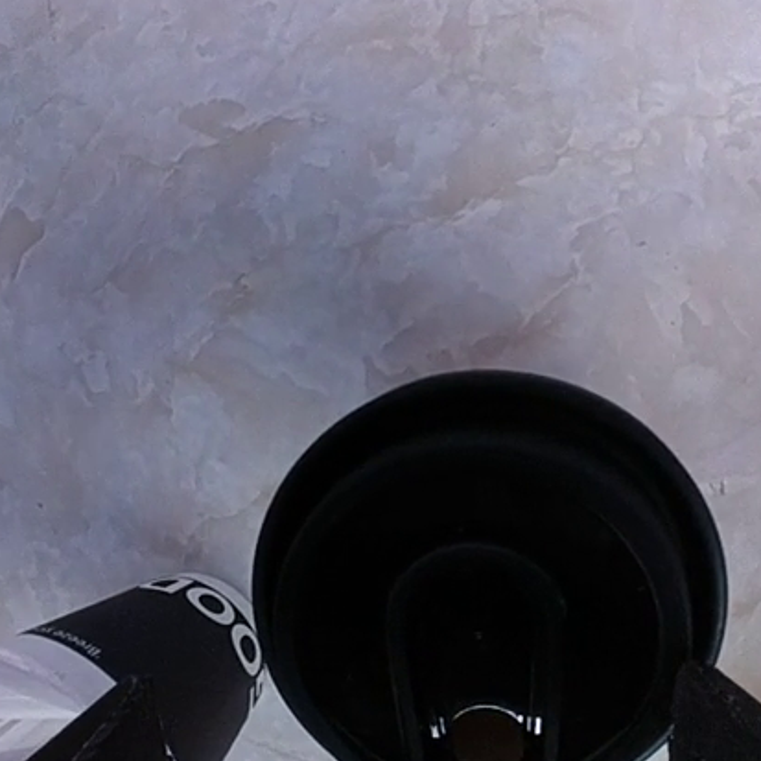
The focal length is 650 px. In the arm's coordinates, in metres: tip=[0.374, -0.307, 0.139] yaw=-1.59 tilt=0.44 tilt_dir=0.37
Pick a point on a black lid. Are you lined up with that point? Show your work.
Black lid: at (491, 579)
Going straight down, the gripper lands at: (427, 684)
Gap right in the image: about 0.011 m
Gap up in the image: about 0.020 m
Image right, in the arm's axes = (cos(yaw), sin(yaw)) = (cos(-1.59), sin(-1.59)) = (-0.019, -1.000)
Image up, in the arm's axes = (-sin(yaw), cos(yaw)) = (1.000, -0.019)
Move = gap right * image right + gap up * image up = 0.011 * (-0.019, -1.000) + 0.020 * (1.000, -0.019) = (0.020, -0.011) m
New position = tip + move = (0.374, -0.307) + (0.020, -0.011) = (0.394, -0.318) m
Distance to move = sqrt(0.020^2 + (-0.011)^2) = 0.023 m
Lined up (within 0.02 m)? 0.023 >= 0.02, so no
